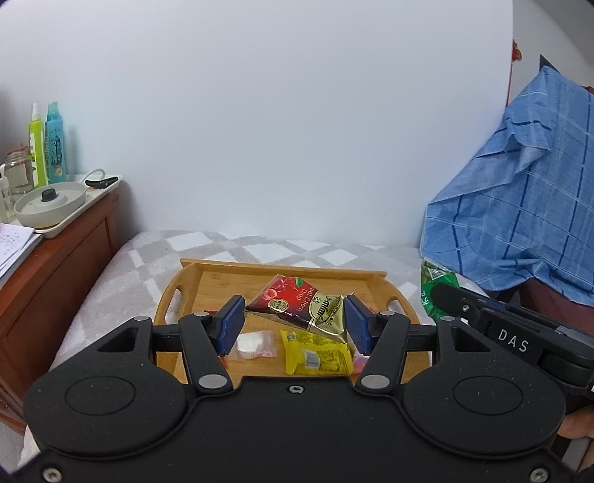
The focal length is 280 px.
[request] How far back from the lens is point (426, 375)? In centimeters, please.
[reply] 5.8 centimeters.
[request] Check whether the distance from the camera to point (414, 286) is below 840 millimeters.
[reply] Yes.
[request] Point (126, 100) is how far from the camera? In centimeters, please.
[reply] 50.4 centimeters.
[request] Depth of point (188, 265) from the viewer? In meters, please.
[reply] 0.449 meters.
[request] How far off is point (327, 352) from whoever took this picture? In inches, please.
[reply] 12.9 inches.
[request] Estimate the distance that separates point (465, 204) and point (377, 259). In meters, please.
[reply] 0.349 meters.
